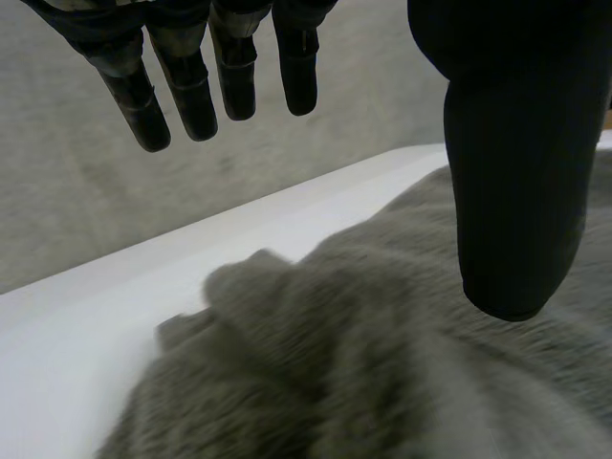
Query: Am I right that the spot at pixel 317,107 is closer to the camera than the spot at pixel 136,185, or not? (Y/N)
Result: N
Query: am i right that the spot at pixel 357,194 is further from camera than the spot at pixel 10,307
(Y/N)
Result: Y
Query: Need the closer of the spot at pixel 46,251 and the spot at pixel 175,218 to the camera.
Result: The spot at pixel 46,251
Query: Determine the distance from the spot at pixel 158,213 to the spot at pixel 317,107. Give it in centimeters.
Result: 36.1 centimeters
